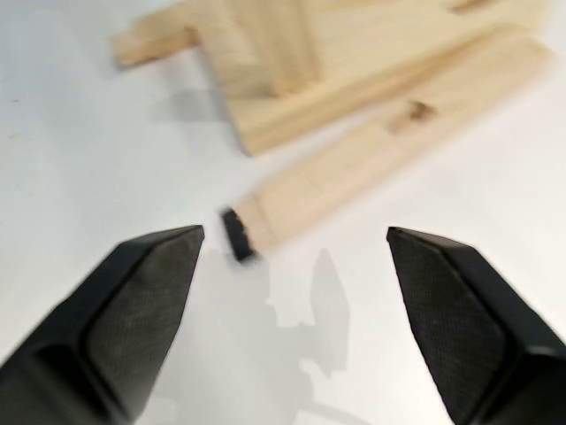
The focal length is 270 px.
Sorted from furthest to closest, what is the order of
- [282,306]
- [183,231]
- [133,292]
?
[282,306], [183,231], [133,292]

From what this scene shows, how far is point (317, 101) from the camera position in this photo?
0.586ft

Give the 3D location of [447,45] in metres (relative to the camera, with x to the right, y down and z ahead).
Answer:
(0.110, -0.123, 0.183)

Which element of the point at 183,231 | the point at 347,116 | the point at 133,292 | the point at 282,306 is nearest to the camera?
the point at 133,292

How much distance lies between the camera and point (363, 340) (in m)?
0.143

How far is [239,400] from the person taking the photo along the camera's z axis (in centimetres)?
13.9

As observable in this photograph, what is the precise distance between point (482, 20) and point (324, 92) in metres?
0.128

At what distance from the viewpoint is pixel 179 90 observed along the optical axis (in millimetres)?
233

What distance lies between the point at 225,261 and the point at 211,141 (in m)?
0.097

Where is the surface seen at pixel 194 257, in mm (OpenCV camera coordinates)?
(-32, 11, 93)

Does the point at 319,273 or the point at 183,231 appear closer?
the point at 183,231

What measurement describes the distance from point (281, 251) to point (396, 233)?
0.275 feet

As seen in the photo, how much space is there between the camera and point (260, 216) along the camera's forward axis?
163 mm

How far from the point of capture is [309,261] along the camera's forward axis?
16.3 cm

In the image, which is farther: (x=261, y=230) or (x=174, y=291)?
(x=261, y=230)

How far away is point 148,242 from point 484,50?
23.9 cm

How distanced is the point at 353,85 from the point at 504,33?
0.388 ft

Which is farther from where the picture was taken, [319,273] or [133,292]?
[319,273]

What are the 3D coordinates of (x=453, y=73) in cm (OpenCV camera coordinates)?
(11.0, -10.1, 17.8)

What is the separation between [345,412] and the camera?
0.430 feet

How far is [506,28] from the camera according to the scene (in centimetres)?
18.8

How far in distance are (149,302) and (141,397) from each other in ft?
0.074

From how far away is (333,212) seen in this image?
173 millimetres
